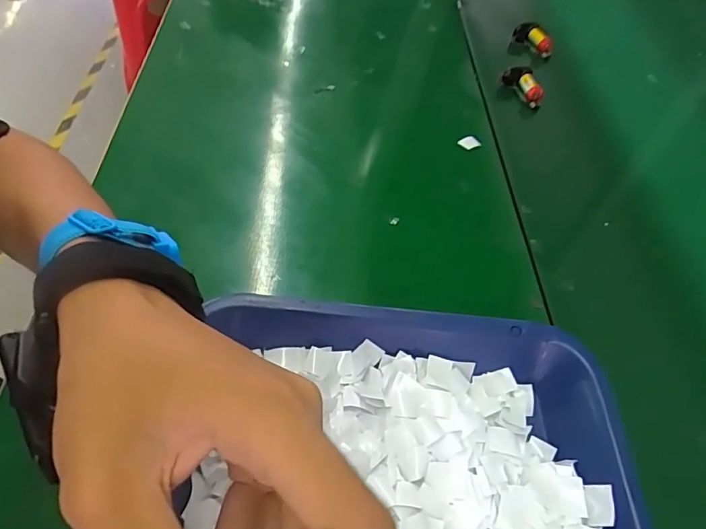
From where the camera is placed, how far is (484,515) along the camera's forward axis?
252 mm

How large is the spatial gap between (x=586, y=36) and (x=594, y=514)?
0.902m

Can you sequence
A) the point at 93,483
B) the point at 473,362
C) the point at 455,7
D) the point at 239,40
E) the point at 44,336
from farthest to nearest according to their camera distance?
1. the point at 455,7
2. the point at 239,40
3. the point at 473,362
4. the point at 44,336
5. the point at 93,483

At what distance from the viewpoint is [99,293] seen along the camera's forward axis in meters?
0.179

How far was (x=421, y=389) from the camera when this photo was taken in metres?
0.281

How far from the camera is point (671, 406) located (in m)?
1.045

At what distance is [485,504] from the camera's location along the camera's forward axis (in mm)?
255

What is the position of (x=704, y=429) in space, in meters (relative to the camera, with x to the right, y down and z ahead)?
(0.729, 0.342, 1.005)

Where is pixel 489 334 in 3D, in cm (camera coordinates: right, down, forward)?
(8.5, 4.3, 30.1)

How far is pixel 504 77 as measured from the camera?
533 mm

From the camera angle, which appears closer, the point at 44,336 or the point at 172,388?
the point at 172,388

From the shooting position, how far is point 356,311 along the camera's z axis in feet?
0.955

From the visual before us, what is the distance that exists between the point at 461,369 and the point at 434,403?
0.107 ft

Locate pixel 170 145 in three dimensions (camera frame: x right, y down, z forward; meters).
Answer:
(-0.164, -0.107, 0.436)

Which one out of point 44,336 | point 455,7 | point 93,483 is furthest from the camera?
point 455,7

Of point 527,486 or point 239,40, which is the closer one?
point 527,486

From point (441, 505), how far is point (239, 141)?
0.323 m

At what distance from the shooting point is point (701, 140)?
894 mm

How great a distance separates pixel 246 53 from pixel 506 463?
433 mm

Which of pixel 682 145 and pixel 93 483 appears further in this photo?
pixel 682 145

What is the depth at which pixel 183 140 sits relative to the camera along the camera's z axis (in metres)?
0.437

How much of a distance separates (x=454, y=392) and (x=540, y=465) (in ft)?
0.197

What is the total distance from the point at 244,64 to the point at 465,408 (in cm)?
37.3
